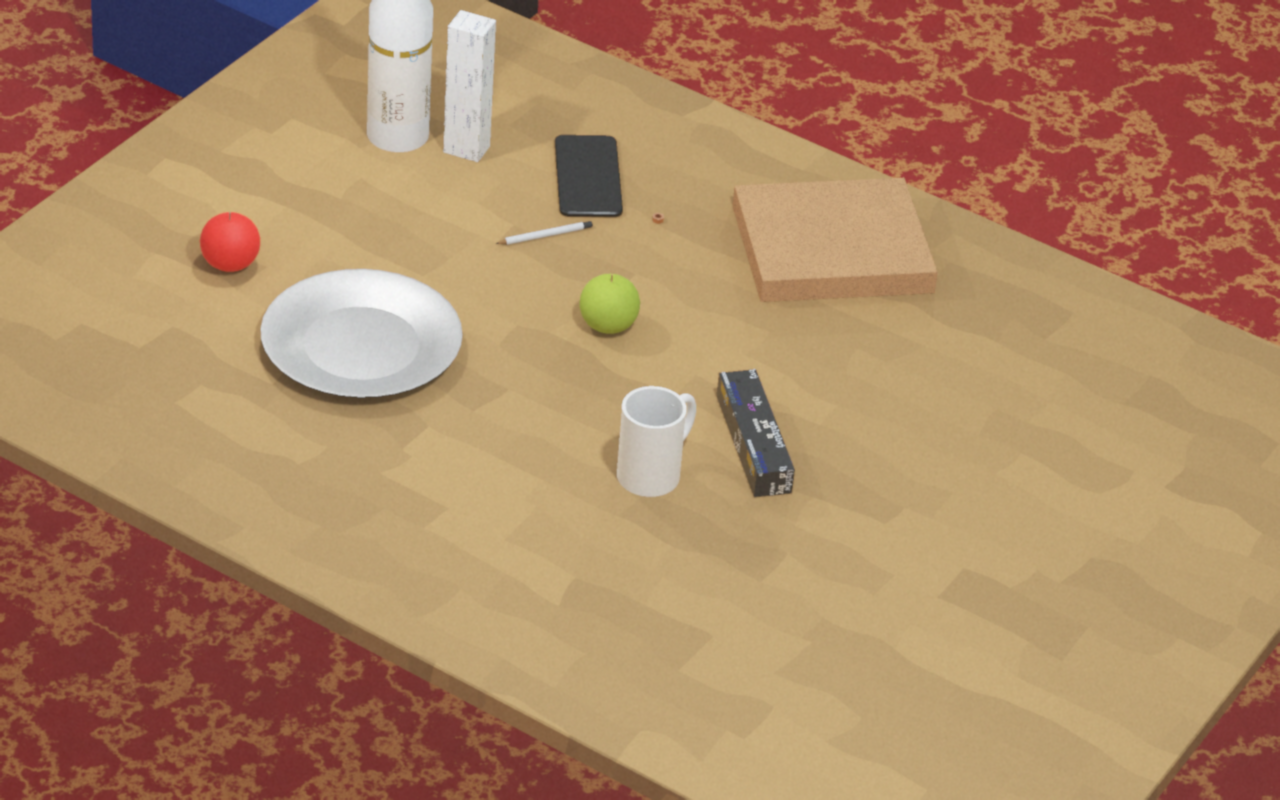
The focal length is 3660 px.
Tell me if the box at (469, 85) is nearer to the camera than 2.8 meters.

no

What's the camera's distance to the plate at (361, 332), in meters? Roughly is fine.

about 4.2 meters

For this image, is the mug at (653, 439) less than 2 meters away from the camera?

no

